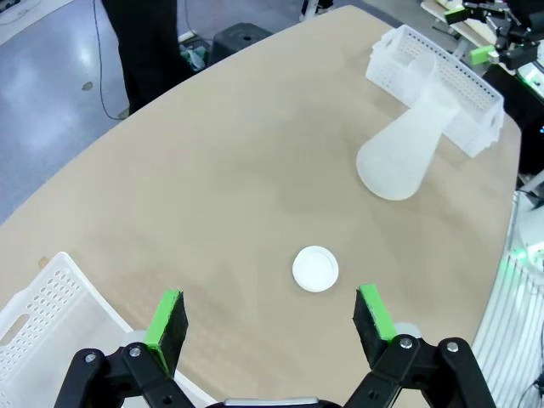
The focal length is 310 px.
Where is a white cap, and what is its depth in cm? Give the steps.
Location: (314, 265)
Edge pixels: (299, 253), (331, 285)
Span in the image = √((331 − 299)² + (285 − 253)²) = 45 px
Physical span ≈ 5.4 cm
Distance from the camera = focal length × physical span ÷ span in the image = 310 × 5.4 ÷ 45 = 37.2 cm
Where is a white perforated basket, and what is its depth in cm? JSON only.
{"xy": [474, 127], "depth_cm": 45.7}
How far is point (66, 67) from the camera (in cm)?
164.2
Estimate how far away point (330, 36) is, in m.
0.613
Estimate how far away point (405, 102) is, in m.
0.531
